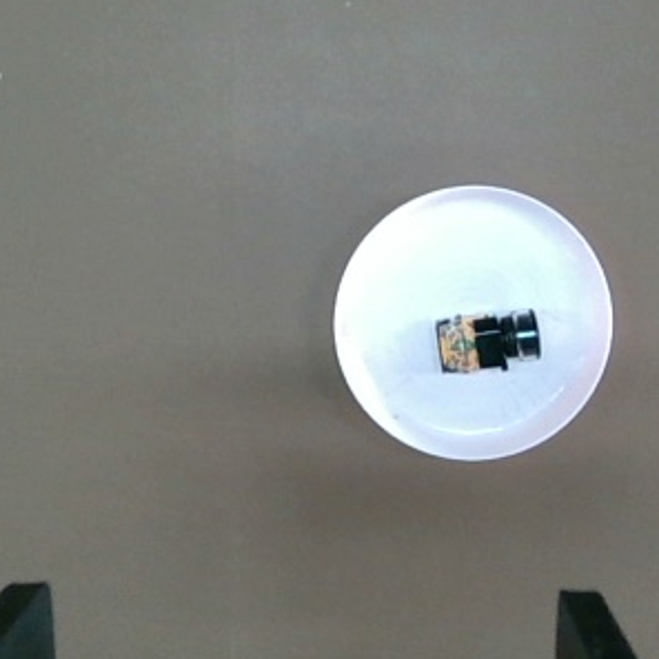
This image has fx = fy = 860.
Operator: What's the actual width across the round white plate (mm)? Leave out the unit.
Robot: 183
